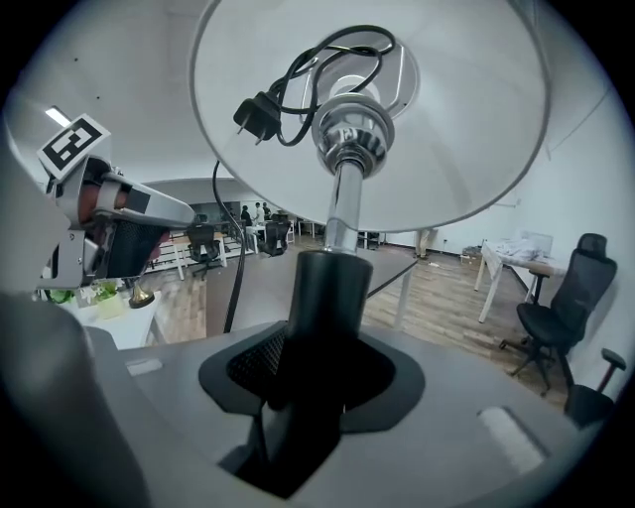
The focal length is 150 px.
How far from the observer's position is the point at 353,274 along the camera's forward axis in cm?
7.1

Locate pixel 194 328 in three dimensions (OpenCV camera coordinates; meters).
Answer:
(-1.208, 0.781, 1.143)

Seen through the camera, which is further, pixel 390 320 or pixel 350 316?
pixel 390 320

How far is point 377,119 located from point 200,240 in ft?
9.350

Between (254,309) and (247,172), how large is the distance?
463 millimetres

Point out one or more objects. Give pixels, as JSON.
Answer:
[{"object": "shade", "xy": [445, 120]}]

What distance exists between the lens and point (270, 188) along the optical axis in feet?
0.473

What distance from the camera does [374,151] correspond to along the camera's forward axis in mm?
93

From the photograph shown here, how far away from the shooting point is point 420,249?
309.7cm

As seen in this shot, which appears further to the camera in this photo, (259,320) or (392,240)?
(392,240)

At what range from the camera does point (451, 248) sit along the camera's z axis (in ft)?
10.078

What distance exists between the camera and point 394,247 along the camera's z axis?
4051 millimetres

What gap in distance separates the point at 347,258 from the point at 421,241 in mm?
3776

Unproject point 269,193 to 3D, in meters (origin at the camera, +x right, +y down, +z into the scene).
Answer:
(-0.050, -0.059, 0.148)

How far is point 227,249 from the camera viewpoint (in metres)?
3.805

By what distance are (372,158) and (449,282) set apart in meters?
2.849

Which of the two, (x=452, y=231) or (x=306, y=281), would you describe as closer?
(x=306, y=281)

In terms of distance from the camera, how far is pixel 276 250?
269.9 centimetres
